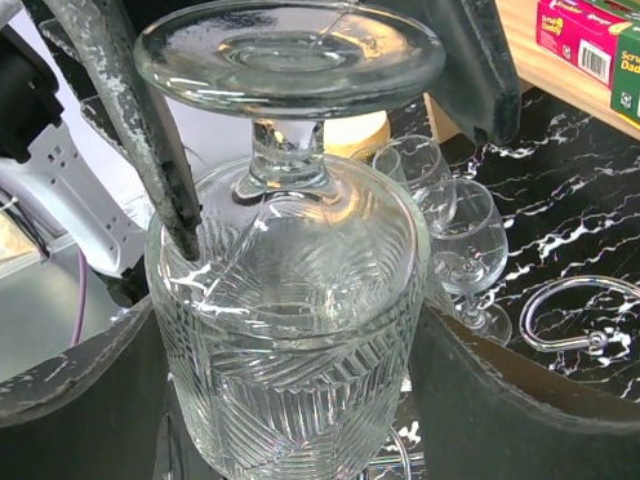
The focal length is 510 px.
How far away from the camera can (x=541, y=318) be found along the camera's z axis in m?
0.536

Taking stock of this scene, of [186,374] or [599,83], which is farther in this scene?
[599,83]

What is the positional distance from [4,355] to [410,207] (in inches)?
33.82

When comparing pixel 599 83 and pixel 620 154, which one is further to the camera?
pixel 620 154

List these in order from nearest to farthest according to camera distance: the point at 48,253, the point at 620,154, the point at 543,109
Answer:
the point at 620,154 → the point at 543,109 → the point at 48,253

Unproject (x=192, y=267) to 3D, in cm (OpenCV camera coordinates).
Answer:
(-2.6, 0.6, 10.4)

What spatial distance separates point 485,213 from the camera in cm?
41.3

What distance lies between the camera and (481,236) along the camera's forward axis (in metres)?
0.408

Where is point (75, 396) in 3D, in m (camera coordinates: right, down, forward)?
(-0.037, 0.024, 0.075)

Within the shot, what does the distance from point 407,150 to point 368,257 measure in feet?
1.310

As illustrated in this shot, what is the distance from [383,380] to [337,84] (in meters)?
0.073

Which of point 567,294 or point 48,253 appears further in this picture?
point 48,253

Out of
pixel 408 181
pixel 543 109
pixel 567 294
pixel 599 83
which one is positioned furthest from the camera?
pixel 543 109

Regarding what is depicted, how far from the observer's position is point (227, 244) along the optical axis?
10.5 cm

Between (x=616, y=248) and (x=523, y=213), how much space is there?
109 mm

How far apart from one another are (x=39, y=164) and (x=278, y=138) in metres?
0.432

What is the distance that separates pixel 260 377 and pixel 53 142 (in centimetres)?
43.8

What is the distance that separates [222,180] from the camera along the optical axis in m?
0.114

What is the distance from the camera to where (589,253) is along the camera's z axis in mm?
565

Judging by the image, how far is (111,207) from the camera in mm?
538

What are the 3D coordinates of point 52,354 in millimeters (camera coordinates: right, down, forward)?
(-403, 172, 738)

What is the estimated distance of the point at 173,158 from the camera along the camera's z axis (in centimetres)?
8.3

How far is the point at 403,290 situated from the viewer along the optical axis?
108 mm
